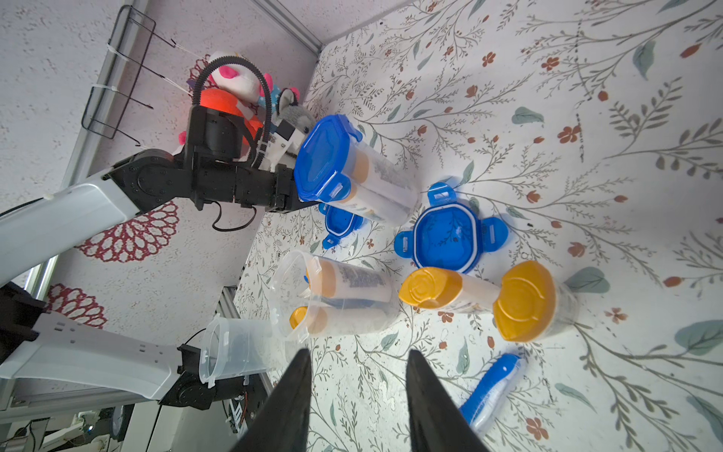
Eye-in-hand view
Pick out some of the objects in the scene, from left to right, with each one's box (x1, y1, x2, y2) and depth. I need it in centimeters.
black wire rack: [81, 5, 176, 146], 51.1 cm
clear plastic container: [269, 250, 399, 343], 22.8 cm
clear plastic container: [399, 267, 500, 314], 16.9 cm
clear plastic container: [493, 261, 579, 342], 12.7 cm

